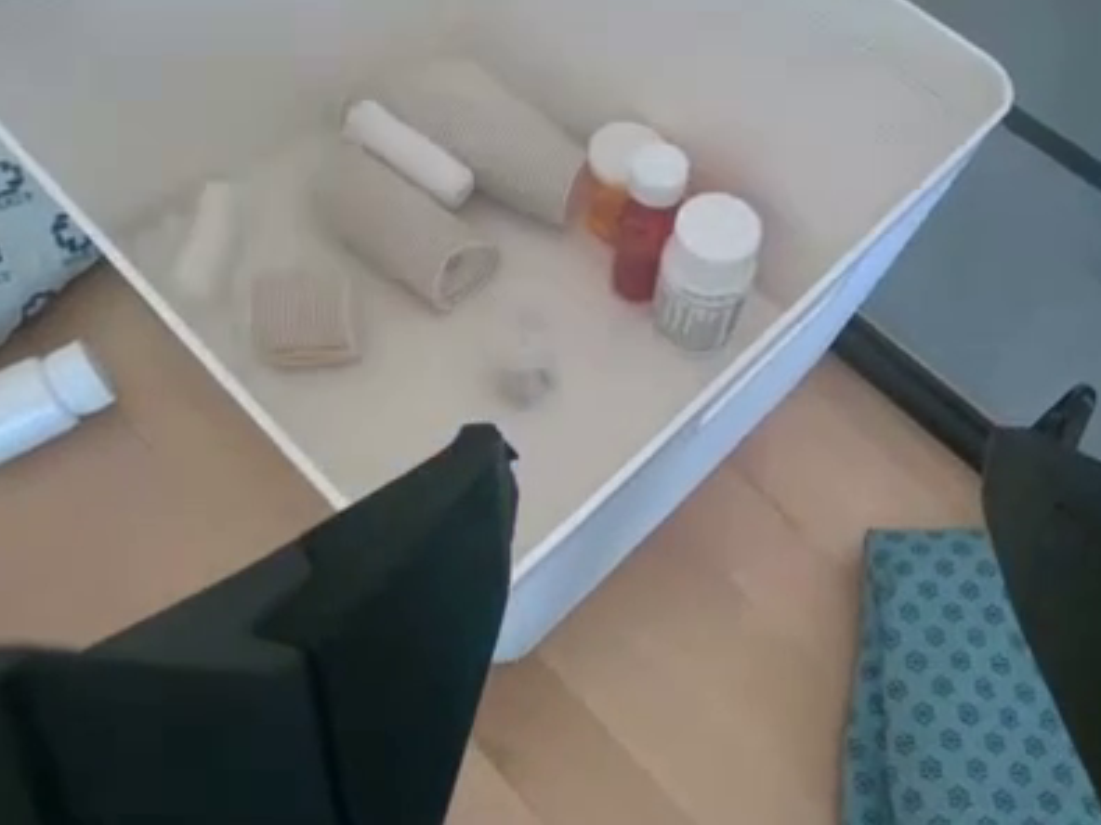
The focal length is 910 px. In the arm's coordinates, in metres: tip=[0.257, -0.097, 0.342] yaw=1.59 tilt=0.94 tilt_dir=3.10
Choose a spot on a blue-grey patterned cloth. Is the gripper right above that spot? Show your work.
Blue-grey patterned cloth: at (988, 673)
Spot straight below the gripper: (612, 806)
Offset right in the picture ≈ 0.171 m
Offset up in the picture ≈ 0.054 m
Picture right, in the arm's axes = (cos(yaw), sin(yaw)) = (cos(1.59), sin(1.59)) = (-0.019, 1.000)
Picture up, in the arm's axes = (-sin(yaw), cos(yaw)) = (-1.000, -0.019)
Move = offset right × picture right + offset up × picture up = 0.171 × (-0.019, 1.000) + 0.054 × (-1.000, -0.019) = (-0.057, 0.170) m
Goal = tip + move = (0.257, -0.097) + (-0.057, 0.170) = (0.200, 0.073) m
Length of the move = √((-0.057)² + 0.170²) = 0.179 m
Lined up (within 0.02 m)? 0.179 ≥ 0.02, so no
